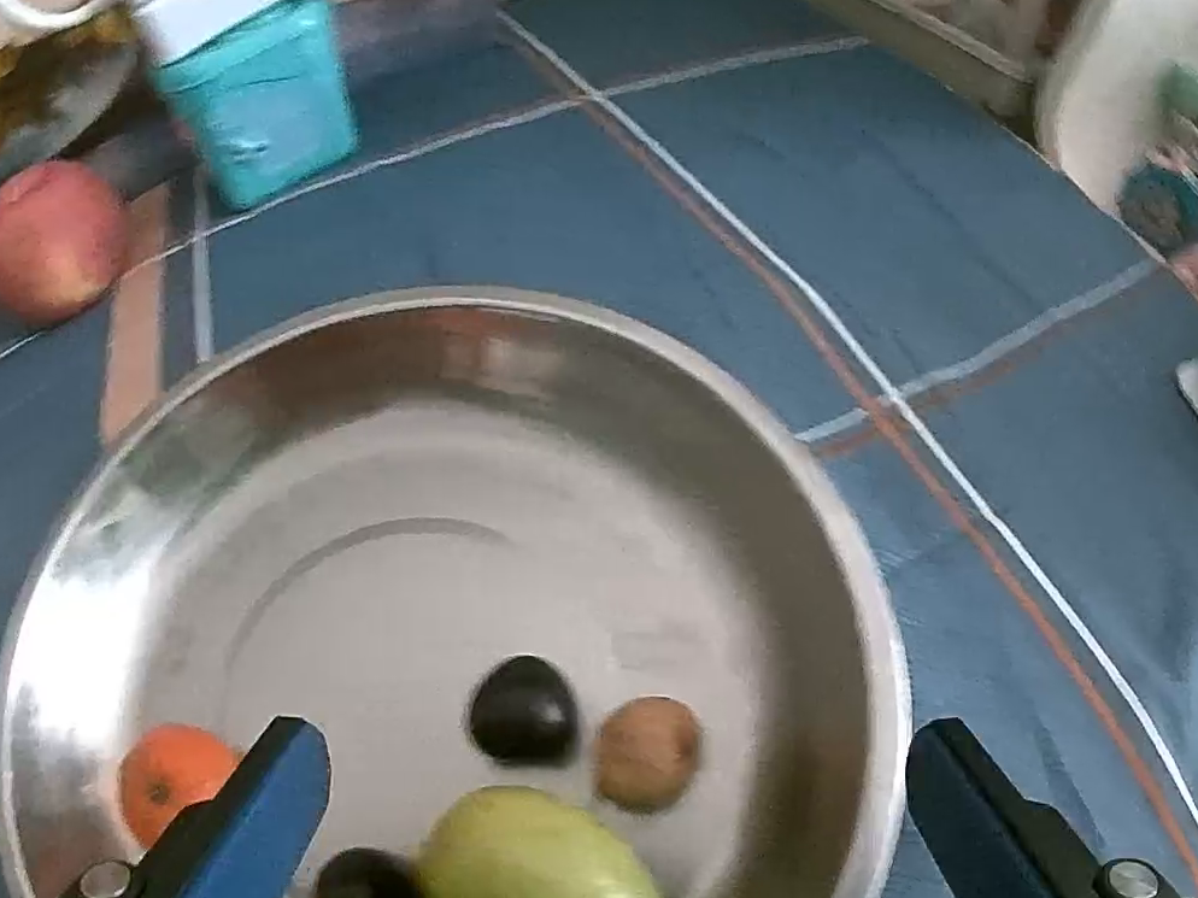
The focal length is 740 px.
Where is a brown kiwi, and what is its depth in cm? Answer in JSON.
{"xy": [647, 753], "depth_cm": 15.1}
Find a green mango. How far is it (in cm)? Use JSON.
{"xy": [545, 892], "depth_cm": 12.3}
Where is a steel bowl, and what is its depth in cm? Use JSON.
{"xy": [738, 464], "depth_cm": 18.0}
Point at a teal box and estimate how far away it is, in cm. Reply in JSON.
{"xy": [262, 97], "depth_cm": 24.9}
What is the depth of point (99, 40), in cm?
24.2
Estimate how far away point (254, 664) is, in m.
0.18
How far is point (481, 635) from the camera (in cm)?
18.6
